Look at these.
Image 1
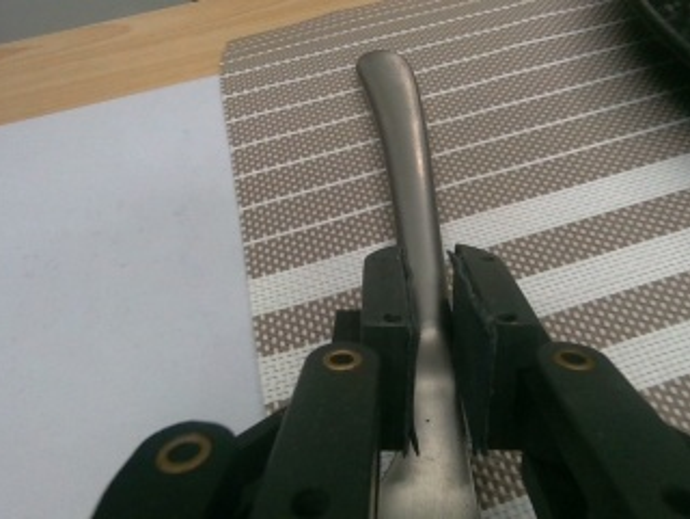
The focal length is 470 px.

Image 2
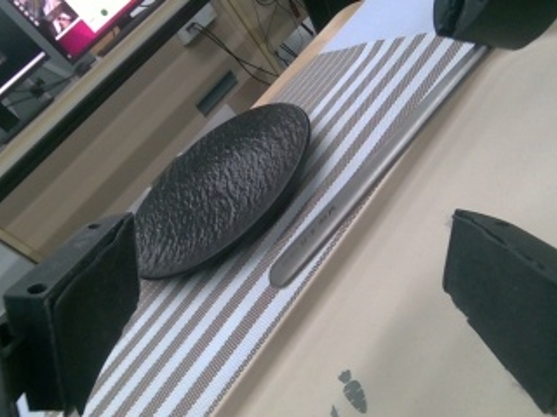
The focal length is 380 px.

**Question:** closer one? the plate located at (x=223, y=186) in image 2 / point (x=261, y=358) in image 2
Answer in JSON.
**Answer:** {"estimate": "point (x=261, y=358) in image 2"}

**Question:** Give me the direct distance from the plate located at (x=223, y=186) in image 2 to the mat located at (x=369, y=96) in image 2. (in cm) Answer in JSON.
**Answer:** {"estimate_cm": 15.1}

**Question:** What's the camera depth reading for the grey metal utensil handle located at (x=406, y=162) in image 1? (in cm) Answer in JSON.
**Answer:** {"estimate_cm": 12.8}

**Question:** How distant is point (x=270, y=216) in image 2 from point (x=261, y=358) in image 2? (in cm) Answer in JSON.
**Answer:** {"estimate_cm": 11.7}

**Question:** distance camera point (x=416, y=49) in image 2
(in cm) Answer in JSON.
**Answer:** {"estimate_cm": 33.5}

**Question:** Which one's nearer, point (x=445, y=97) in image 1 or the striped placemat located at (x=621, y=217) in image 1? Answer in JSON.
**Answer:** {"estimate": "striped placemat located at (x=621, y=217) in image 1"}

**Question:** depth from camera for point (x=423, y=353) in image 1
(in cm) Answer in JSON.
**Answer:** {"estimate_cm": 9.0}

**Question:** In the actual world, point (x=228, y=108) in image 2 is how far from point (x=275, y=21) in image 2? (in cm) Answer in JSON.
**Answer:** {"estimate_cm": 42.6}

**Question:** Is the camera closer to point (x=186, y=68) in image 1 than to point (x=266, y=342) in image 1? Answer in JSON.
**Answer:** {"estimate": false}

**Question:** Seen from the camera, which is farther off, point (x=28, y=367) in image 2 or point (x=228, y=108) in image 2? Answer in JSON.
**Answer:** {"estimate": "point (x=228, y=108) in image 2"}

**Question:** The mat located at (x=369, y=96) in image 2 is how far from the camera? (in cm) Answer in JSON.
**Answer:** {"estimate_cm": 32.7}

